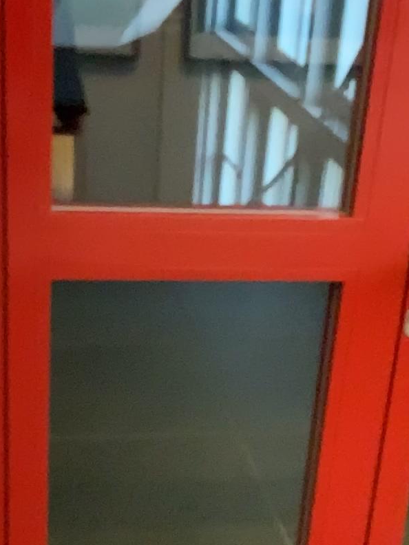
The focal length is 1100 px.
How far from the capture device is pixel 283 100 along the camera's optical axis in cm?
430

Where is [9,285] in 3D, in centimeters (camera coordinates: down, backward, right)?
(2, -145, -26)

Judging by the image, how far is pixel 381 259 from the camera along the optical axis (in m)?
1.52

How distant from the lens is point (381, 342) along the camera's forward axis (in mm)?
1587

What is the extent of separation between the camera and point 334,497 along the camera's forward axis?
1.65 m

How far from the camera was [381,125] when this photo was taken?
57.3 inches

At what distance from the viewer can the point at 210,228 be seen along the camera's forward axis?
147 cm

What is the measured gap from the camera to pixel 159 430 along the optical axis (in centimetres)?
320

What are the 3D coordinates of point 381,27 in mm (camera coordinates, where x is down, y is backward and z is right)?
(-308, -1431, 223)

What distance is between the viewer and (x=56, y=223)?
1.45 m

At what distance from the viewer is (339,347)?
160 centimetres
